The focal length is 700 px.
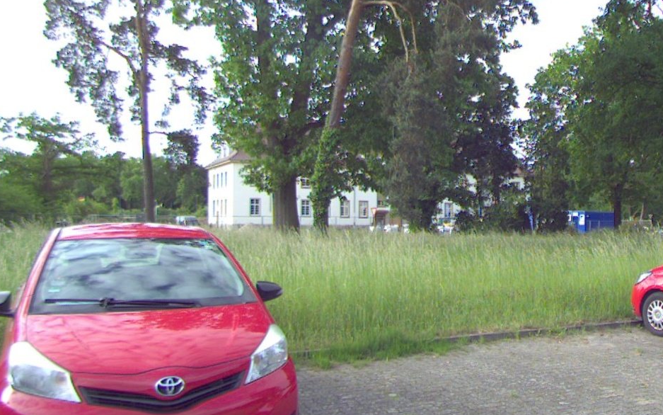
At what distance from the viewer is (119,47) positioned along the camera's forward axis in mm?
47581

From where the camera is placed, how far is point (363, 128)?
29.0m

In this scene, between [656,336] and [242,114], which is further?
[242,114]

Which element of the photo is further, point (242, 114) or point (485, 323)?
point (242, 114)

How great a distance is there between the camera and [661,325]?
888cm

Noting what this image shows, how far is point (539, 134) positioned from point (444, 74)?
105 ft

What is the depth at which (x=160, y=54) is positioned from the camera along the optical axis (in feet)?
154

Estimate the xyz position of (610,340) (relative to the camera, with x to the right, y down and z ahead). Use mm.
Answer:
(3510, 1624, 8346)

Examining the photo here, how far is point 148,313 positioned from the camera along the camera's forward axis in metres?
4.46

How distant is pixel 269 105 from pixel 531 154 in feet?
100

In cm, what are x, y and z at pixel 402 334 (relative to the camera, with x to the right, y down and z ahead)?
(87, 148, 841)

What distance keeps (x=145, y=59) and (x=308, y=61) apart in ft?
70.7

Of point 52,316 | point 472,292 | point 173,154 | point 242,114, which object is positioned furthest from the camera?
point 173,154

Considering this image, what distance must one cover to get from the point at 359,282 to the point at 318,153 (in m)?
18.4

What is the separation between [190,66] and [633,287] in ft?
126

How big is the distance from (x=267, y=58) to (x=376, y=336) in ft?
69.3

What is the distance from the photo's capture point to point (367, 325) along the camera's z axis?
28.1ft

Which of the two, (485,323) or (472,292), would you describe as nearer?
(485,323)

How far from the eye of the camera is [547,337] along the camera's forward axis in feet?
28.6

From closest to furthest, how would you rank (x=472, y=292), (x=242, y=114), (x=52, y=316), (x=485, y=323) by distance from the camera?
(x=52, y=316) → (x=485, y=323) → (x=472, y=292) → (x=242, y=114)

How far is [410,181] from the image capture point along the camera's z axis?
25.8m

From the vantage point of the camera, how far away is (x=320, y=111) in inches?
1273

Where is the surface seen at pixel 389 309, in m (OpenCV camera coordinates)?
(0.79, 1.30, 9.29)
